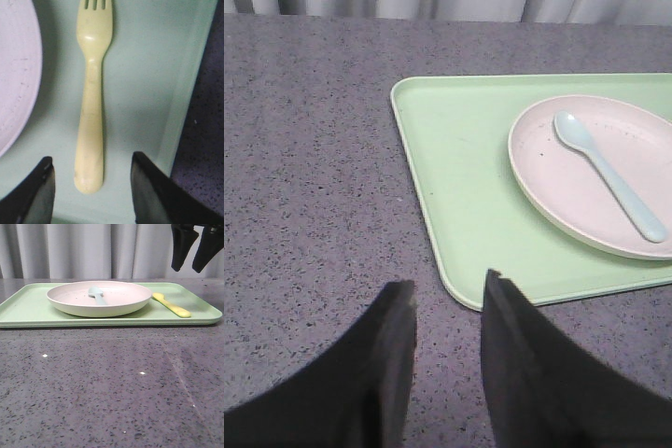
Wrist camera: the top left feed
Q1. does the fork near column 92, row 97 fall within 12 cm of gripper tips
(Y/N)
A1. Y.

